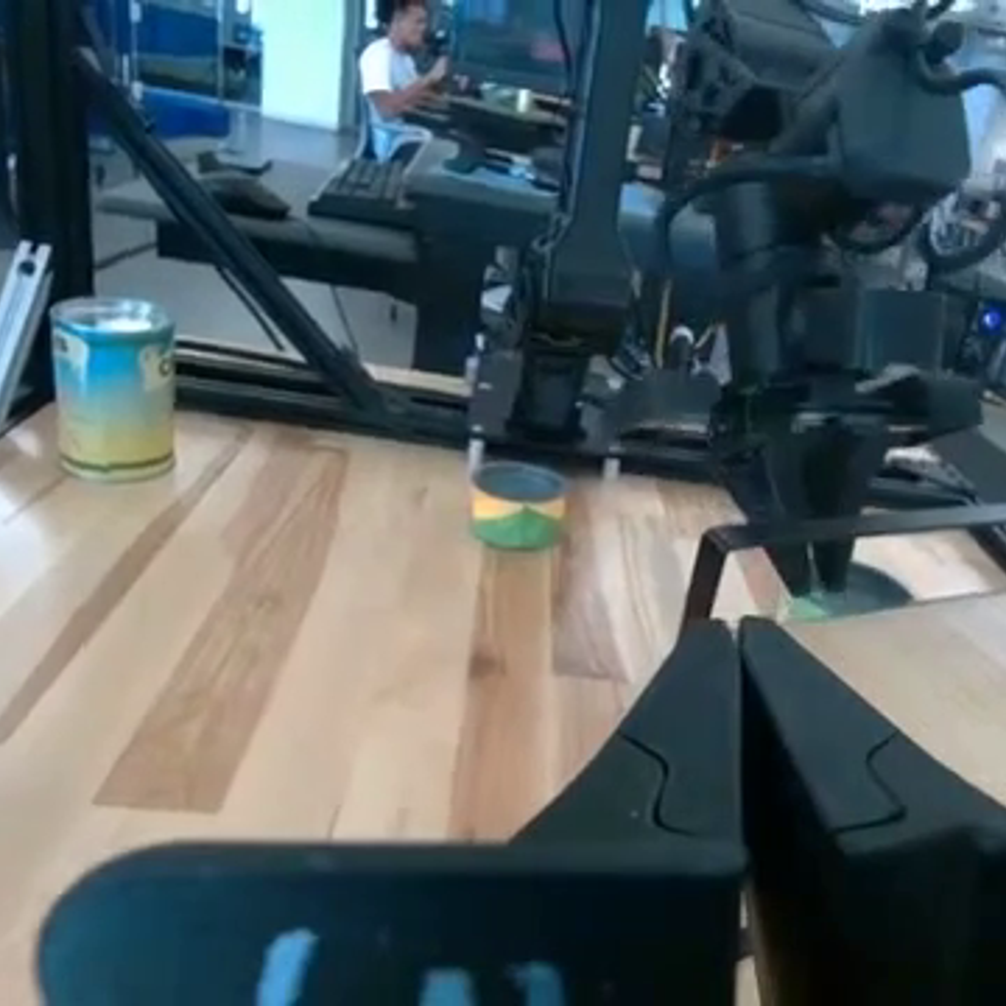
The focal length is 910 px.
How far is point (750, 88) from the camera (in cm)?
40.8
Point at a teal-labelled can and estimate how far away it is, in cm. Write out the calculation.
Position in the image: (107, 331)
Opposite edges: (110, 299), (115, 478)
Apparent size = √((115 - 110)² + (478 - 299)²) = 179 px
Physical size ≈ 11.0 cm
Distance from the camera = focal length × physical size / apparent size = 910 × 11.0 / 179 = 55.9 cm
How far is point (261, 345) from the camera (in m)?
0.803
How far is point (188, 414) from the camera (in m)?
0.676
